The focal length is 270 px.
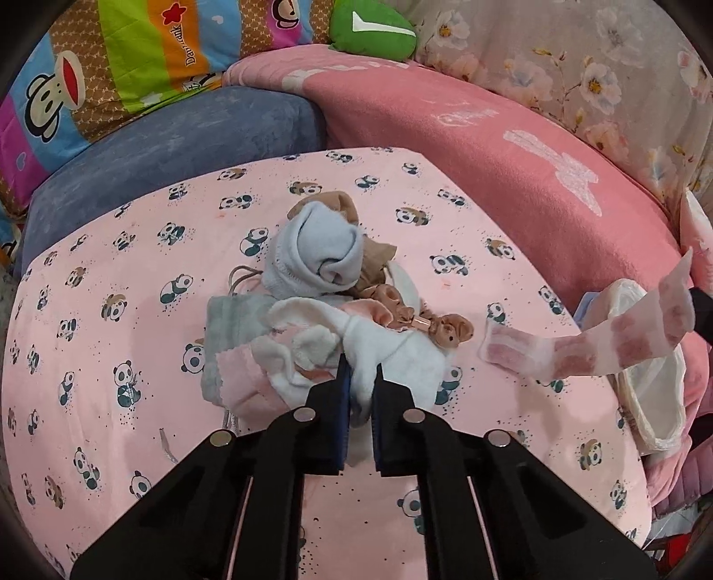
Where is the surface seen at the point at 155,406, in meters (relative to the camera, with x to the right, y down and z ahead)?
(-0.137, 0.075, 0.131)

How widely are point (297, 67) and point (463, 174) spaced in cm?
51.6

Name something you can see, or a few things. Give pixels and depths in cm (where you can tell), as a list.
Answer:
- white cloth (392,353): 12.3 cm
- panda-print sheet (112,268)

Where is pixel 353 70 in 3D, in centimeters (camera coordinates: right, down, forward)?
(-2.4, -55.3, 51.9)

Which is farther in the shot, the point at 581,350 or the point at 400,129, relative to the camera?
the point at 400,129

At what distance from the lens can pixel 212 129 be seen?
395 millimetres

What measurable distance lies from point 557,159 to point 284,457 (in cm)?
60.2

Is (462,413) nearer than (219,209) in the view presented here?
Yes

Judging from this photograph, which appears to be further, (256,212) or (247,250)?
(256,212)

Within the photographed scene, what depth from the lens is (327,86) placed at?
1.485 feet

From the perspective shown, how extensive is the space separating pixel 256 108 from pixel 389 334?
0.58 metres

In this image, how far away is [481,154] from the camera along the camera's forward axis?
0.34 m

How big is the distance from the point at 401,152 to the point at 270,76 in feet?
1.58

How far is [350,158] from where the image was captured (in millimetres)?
327

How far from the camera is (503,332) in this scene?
19.4 cm

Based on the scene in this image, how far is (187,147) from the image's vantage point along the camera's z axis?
1.173 ft

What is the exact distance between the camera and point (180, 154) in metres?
0.35

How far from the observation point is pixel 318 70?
48.4 cm
